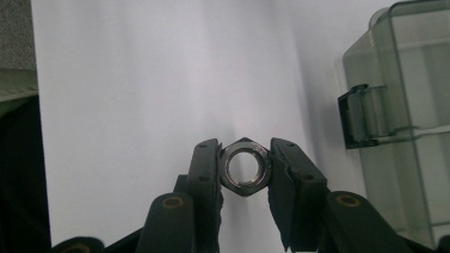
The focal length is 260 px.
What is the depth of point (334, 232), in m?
0.06
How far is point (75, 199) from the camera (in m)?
0.14
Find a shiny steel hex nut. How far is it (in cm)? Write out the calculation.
Position in the image: (244, 187)
Endpoints: (244, 139), (244, 196)
Span in pixels = 196 - 139 = 57 px
Physical span ≈ 2.1 cm
Depth = focal length · physical span / span in pixels = 260 · 2.1 / 57 = 9.6 cm
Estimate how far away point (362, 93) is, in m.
0.11
